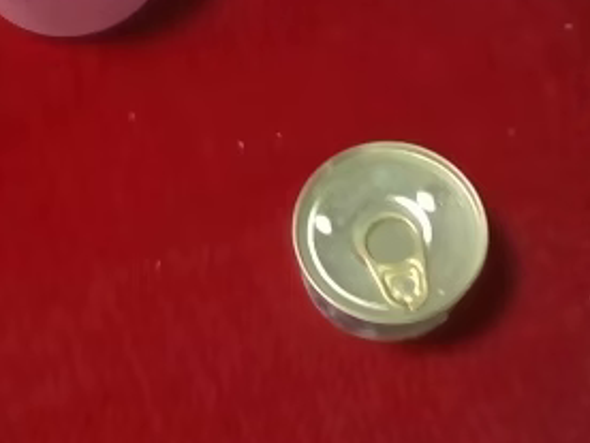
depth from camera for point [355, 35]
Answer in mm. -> roughly 506 mm
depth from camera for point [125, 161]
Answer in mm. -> roughly 490 mm
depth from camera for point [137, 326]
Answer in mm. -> roughly 471 mm
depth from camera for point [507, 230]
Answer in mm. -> roughly 483 mm
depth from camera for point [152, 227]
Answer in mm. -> roughly 482 mm
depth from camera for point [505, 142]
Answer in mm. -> roughly 494 mm
